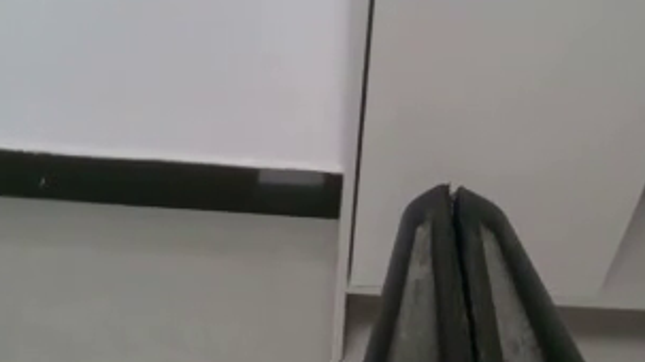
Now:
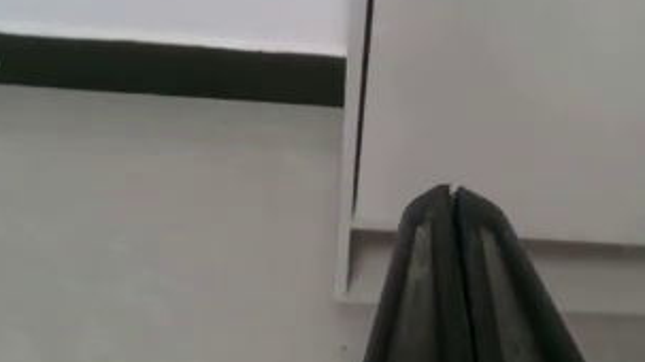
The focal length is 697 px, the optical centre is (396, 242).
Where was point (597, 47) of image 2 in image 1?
[535, 129]
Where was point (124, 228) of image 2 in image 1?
[146, 313]
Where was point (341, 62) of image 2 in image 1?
[338, 177]
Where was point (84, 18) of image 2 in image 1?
[122, 141]
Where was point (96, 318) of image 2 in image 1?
out of view
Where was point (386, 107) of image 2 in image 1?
[376, 179]
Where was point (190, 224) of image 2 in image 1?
[204, 310]
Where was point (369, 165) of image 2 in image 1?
[363, 231]
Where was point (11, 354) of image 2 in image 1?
out of view
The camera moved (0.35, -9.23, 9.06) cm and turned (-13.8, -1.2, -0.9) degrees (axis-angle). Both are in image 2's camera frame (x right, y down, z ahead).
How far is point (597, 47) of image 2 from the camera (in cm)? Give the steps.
In image 1: (535, 129)
Lens distortion: small
Without the rotation = (535, 129) rotated by (13.8, 1.2, 0.9) degrees = (564, -52)
Shift in y = -52 - 47 = -99 px
Pixels from centre = -52 - 242 = -294 px
Depth = (focal length * move down - pixels from centre * move ahead) / shift = (697 * (-9.23) - (-294) * 9.06) / (-99) = (-6433.31 - (-2663.64)) / (-99) = -3769.67 / (-99) = 38.1 cm
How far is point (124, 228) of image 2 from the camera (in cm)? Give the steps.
In image 1: (146, 313)
Lens distortion: small
Without the rotation = (146, 313) rotated by (13.8, 1.2, 0.9) degrees = (161, 141)
Shift in y = 141 - 228 = -87 px
Pixels from centre = 141 - 242 = -101 px
Depth = (focal length * move down - pixels from centre * move ahead) / shift = (697 * (-9.23) - (-101) * 9.06) / (-87) = (-6433.31 - (-915.06)) / (-87) = -5518.25 / (-87) = 63.4 cm
